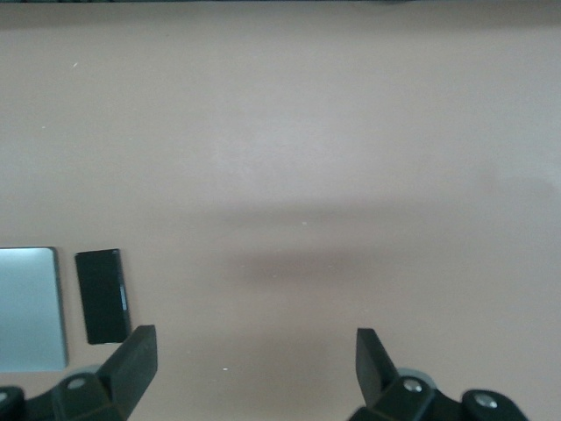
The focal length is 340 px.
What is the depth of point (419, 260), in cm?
55.2
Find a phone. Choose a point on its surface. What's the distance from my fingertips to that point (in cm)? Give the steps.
Where the fingertips would meet: at (260, 335), depth ≈ 16.4 cm
Phone: at (100, 267), depth ≈ 55.0 cm
Ahead = object depth − fingertip depth = 55.0 − 16.4 = 38.6 cm
Right of the fingertips ≈ -28.7 cm
Down from the fingertips ≈ 3.2 cm
Straight-line distance = √(ahead² + right² + down²) = √(38.6² + (-28.7)² + 3.2²) = 48.2 cm
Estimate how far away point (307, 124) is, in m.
0.531
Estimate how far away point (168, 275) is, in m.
0.557
